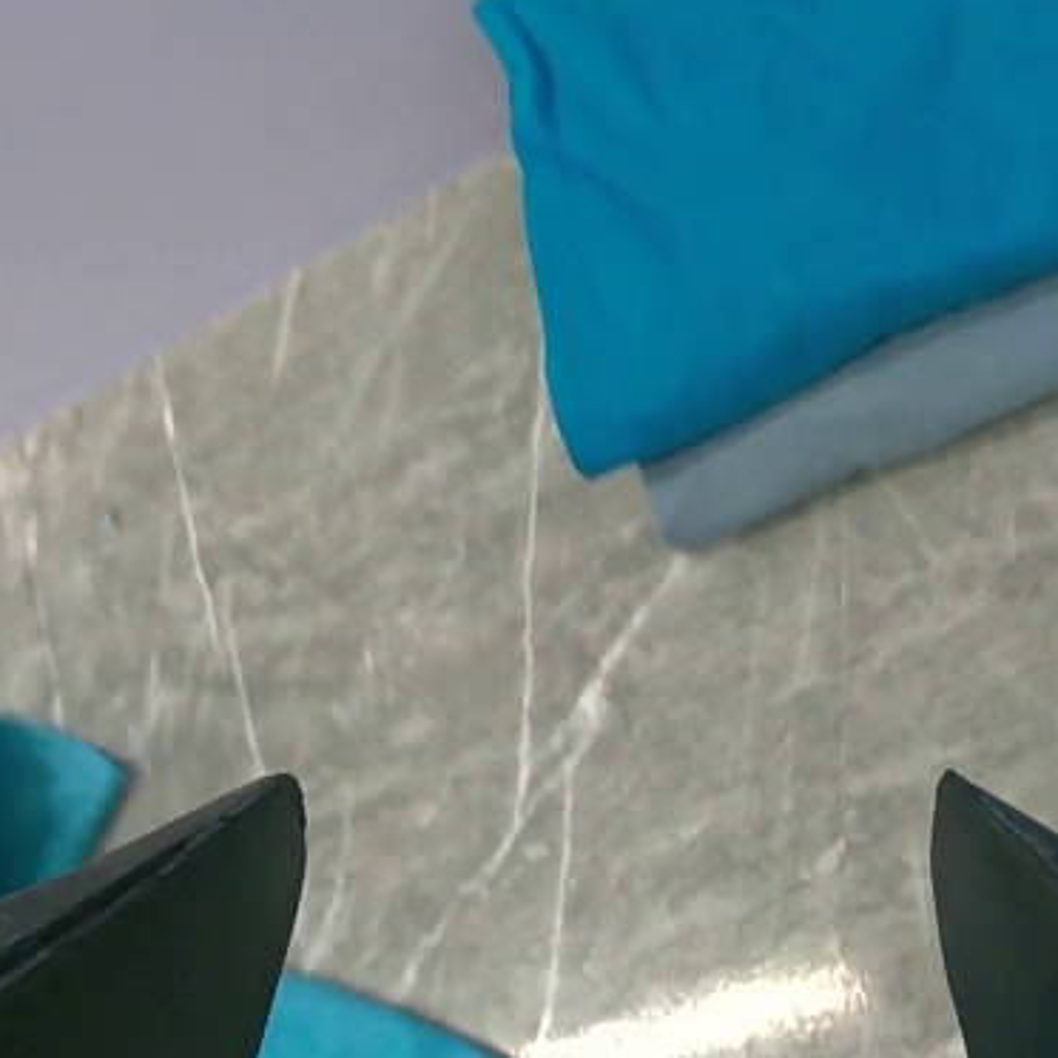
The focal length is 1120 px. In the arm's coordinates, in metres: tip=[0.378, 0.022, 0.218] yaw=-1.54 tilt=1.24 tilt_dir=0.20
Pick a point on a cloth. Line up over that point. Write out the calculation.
Cloth: pixel (777, 177)
Where the gripper would land: (952, 937)
Error right in the image ~ -0.019 m
Error up in the image ~ 0.223 m
Image right, in the arm's axes = (cos(yaw), sin(yaw)) = (cos(-1.54), sin(-1.54)) = (0.031, -1.000)
Image up, in the arm's axes = (-sin(yaw), cos(yaw)) = (1.000, 0.031)
Move = error right * image right + error up * image up = -0.019 * (0.031, -1.000) + 0.223 * (1.000, 0.031) = (0.222, 0.026) m
Target = tip + move = (0.378, 0.022) + (0.222, 0.026) = (0.600, 0.048) m
Distance to move = sqrt(0.222**2 + 0.026**2) = 0.224 m
Lined up before moving (within 0.02 m)? 0.224 >= 0.02, so no
